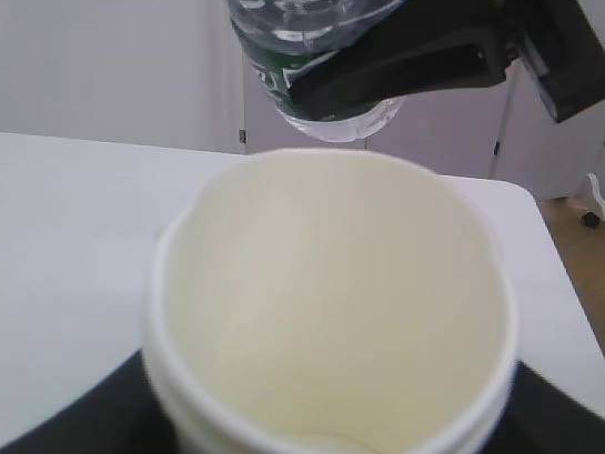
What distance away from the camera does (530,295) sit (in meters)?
0.40

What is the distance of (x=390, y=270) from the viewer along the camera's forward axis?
12.7cm

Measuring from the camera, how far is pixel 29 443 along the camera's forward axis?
2.89 inches

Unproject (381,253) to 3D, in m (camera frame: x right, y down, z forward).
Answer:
(0.018, 0.006, 0.127)

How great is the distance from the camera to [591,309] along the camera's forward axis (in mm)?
1468

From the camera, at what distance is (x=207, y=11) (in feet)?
3.94

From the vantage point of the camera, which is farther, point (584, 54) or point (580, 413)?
point (584, 54)

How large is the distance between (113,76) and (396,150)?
992 millimetres

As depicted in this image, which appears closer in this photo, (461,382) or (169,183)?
(461,382)

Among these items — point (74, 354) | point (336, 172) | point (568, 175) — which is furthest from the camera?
point (568, 175)

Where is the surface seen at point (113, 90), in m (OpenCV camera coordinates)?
(-0.303, -0.220, 0.880)

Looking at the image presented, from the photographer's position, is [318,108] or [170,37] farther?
[170,37]

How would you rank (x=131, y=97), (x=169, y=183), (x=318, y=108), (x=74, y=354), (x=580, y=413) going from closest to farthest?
(x=580, y=413) < (x=318, y=108) < (x=74, y=354) < (x=169, y=183) < (x=131, y=97)

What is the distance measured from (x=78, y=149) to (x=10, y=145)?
0.07m

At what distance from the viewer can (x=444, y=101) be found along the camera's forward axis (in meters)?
1.59

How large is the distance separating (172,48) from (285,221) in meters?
1.03

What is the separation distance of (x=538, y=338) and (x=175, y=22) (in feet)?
3.08

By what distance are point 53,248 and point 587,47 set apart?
0.38m

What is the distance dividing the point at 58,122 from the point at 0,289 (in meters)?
0.45

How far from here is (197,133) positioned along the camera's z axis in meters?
1.25

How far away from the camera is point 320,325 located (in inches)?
5.56

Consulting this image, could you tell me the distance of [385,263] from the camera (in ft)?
0.42

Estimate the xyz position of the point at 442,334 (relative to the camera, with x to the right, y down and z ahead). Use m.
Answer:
(0.027, 0.021, 0.107)
